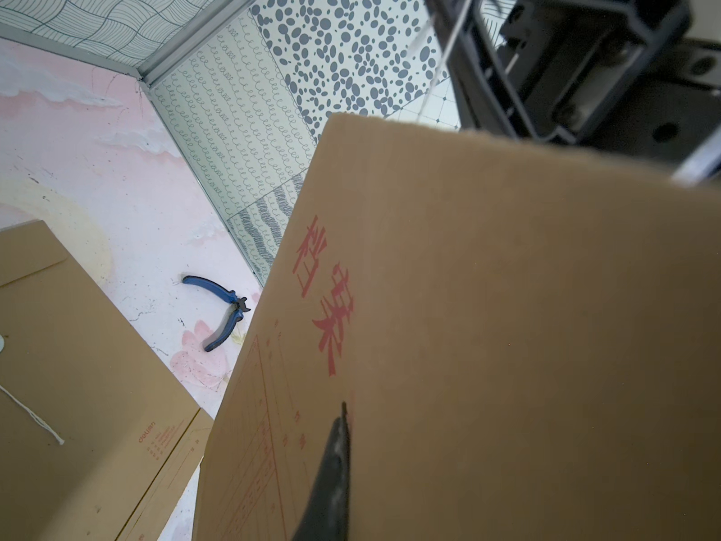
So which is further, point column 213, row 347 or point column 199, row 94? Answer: Point column 199, row 94
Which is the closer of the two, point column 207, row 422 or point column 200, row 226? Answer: Point column 207, row 422
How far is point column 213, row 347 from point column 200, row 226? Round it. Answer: 24 centimeters
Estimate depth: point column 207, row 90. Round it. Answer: 67 centimeters
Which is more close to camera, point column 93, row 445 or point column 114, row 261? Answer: Point column 93, row 445
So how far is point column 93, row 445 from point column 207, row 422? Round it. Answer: 15 centimeters
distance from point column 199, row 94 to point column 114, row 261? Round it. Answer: 46 centimeters
